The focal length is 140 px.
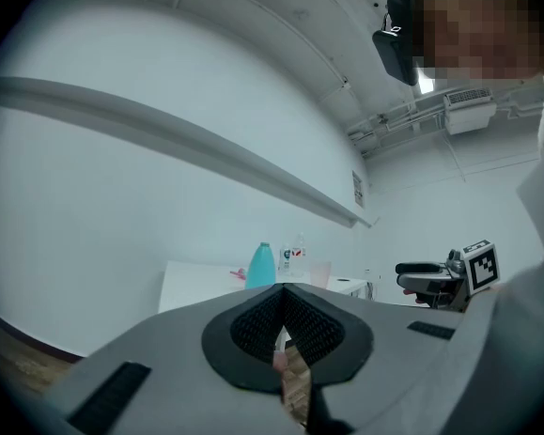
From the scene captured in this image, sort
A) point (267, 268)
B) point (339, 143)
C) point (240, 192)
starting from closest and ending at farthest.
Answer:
point (267, 268) → point (240, 192) → point (339, 143)

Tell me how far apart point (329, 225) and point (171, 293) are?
5.085 ft

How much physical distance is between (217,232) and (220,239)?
43mm

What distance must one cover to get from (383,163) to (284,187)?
2.397 m

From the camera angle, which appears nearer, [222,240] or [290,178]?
[222,240]

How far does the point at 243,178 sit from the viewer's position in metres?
0.967

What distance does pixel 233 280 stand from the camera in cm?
46.5

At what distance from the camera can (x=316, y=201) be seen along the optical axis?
56.34 inches

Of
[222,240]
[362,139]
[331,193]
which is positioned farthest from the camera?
[362,139]

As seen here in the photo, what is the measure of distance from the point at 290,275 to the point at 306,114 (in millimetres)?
1625

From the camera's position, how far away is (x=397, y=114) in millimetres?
1511

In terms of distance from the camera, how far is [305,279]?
62.4cm

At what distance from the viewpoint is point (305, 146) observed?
1.229 meters

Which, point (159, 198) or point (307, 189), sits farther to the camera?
point (307, 189)

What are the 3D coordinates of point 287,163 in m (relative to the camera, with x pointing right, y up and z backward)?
(0.120, 0.411, -1.043)

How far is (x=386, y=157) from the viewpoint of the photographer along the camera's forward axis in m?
2.138

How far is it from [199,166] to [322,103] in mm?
1961

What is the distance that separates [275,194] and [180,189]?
67.2 cm

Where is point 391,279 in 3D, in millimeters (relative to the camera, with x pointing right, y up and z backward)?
(1873, -1003, -1735)

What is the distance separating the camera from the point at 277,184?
1.148 meters

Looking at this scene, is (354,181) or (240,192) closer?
(240,192)

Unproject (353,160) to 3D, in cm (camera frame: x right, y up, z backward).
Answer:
(132.9, 93.9, -201.9)

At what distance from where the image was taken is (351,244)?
1.830 m
